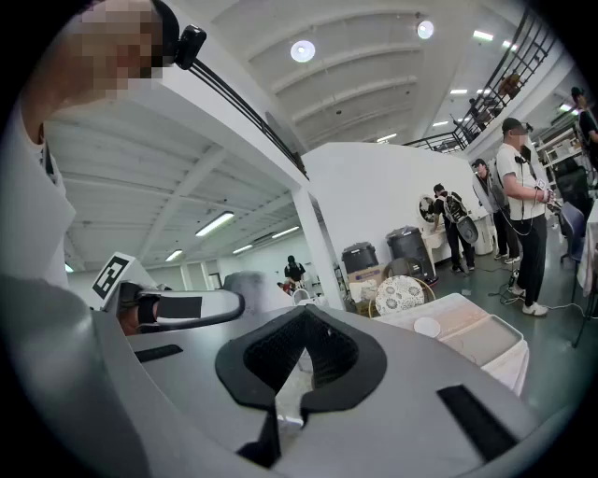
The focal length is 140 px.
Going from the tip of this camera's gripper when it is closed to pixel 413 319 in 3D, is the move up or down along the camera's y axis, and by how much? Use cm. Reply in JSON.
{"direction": "down", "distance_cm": 40.0}

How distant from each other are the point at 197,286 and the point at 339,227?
5491mm

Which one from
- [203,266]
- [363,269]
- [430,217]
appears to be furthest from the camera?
[203,266]

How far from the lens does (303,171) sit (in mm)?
3402

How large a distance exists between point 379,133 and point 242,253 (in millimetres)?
8136

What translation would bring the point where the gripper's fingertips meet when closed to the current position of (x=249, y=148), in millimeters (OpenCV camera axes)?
(-512, -908, 1078)

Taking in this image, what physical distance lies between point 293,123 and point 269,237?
13.894ft

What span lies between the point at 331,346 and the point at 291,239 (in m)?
4.925

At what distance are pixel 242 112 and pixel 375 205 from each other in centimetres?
283.9

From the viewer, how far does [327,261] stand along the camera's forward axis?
2206 mm

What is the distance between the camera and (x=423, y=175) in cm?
232.0

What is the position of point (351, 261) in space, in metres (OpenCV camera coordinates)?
(0.797, 0.402, 2.202)

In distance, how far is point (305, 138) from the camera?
4931 mm

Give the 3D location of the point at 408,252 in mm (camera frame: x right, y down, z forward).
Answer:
(1619, 235, 1853)

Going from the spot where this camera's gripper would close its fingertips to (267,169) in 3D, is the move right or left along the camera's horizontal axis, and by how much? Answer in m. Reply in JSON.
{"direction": "left", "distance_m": 0.425}

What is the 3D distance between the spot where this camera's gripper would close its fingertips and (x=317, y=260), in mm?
2174

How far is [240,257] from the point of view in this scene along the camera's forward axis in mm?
5699

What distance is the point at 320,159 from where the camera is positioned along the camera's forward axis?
3.125 metres

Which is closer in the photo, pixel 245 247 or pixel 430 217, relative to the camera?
pixel 430 217

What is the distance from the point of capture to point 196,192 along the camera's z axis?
70.77 inches

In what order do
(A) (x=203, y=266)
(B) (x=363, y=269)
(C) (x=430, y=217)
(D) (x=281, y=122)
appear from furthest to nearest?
(A) (x=203, y=266), (D) (x=281, y=122), (C) (x=430, y=217), (B) (x=363, y=269)

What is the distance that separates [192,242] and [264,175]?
3118 millimetres

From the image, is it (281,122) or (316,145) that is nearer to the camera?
(281,122)

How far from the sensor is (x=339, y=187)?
2.956m

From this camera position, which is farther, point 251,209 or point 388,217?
point 251,209

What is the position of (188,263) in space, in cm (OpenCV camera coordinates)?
(-436.7, 101.6, 447.2)

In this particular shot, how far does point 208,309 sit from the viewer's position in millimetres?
98
